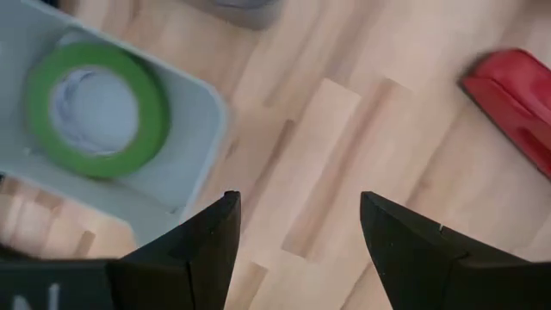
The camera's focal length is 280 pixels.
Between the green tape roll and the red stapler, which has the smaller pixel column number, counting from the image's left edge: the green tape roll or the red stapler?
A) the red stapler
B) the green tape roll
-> B) the green tape roll
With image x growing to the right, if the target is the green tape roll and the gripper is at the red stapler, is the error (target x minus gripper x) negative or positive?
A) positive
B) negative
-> B) negative
